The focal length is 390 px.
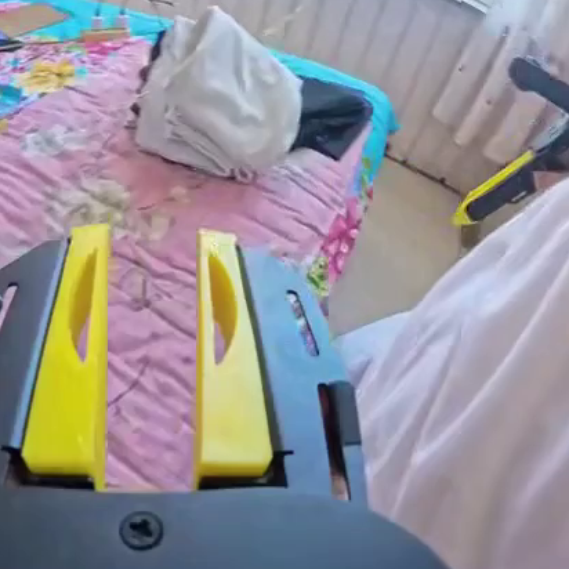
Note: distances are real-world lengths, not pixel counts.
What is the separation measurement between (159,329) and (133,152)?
477 mm

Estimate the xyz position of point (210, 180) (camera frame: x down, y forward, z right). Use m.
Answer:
(-0.239, 0.864, -0.165)

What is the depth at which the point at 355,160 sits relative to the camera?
106.1 centimetres

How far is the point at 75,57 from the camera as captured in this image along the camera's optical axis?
1.06 meters

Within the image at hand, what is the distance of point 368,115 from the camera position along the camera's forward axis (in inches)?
46.08

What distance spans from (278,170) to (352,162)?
241mm

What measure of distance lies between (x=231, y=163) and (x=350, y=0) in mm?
1418

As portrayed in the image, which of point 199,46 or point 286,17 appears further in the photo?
point 286,17

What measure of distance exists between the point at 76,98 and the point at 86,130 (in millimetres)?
183

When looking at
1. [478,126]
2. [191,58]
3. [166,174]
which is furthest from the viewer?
[478,126]

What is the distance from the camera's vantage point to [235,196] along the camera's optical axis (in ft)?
2.81

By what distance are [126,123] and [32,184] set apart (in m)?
0.32

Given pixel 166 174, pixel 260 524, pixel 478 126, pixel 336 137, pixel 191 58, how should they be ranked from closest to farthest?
pixel 260 524
pixel 191 58
pixel 166 174
pixel 336 137
pixel 478 126

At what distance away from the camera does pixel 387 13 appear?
1.59 metres

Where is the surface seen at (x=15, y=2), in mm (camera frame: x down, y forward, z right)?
(-1396, 1247, -1241)

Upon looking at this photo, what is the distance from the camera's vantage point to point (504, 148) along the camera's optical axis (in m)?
1.76

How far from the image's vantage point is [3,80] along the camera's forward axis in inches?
34.86

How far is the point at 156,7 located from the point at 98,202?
187.1 cm

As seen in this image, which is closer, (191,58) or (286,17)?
(191,58)

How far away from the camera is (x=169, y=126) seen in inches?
29.48

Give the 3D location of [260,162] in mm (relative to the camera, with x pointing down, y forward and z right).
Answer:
(-263, 823, -46)

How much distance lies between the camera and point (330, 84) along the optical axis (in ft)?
3.77
